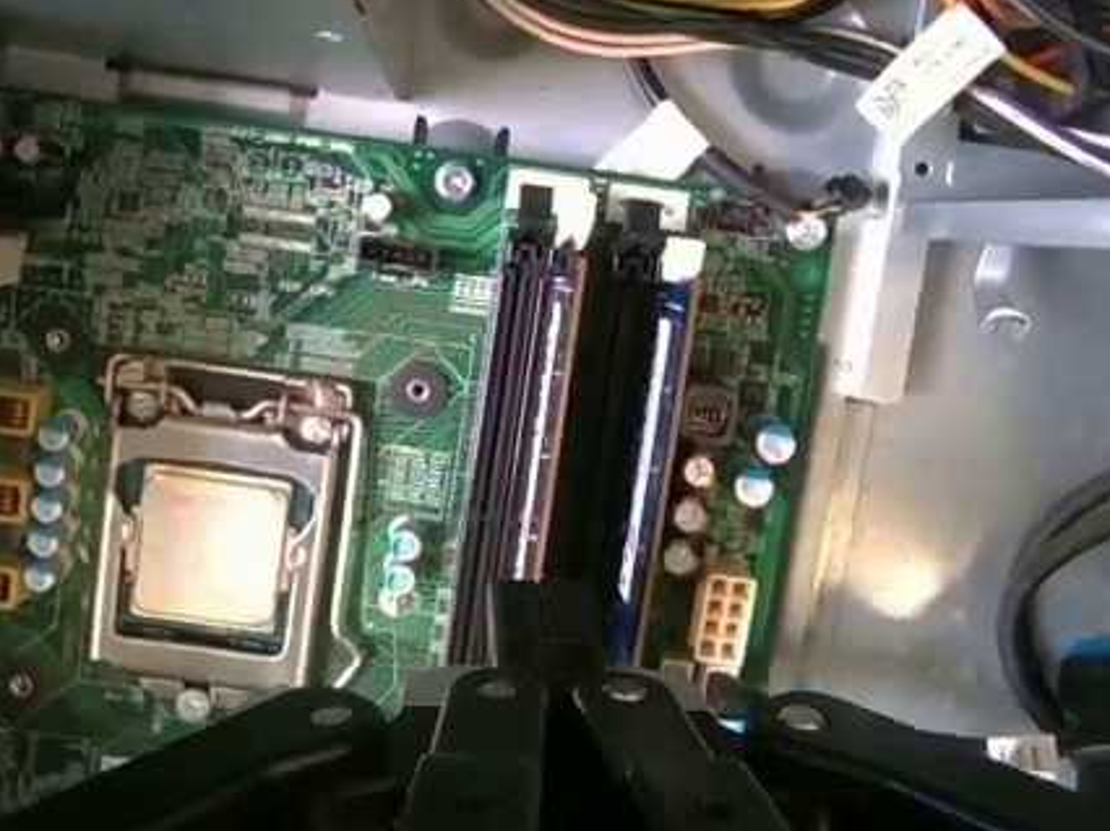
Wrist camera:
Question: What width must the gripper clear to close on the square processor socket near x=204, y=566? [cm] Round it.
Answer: 3

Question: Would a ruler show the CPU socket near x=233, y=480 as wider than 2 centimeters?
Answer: Yep.

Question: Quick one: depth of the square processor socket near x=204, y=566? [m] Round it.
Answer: 0.21

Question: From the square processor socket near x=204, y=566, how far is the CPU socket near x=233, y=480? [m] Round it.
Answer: 0.02

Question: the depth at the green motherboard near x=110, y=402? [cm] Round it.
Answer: 21

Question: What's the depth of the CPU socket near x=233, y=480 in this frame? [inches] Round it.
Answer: 8

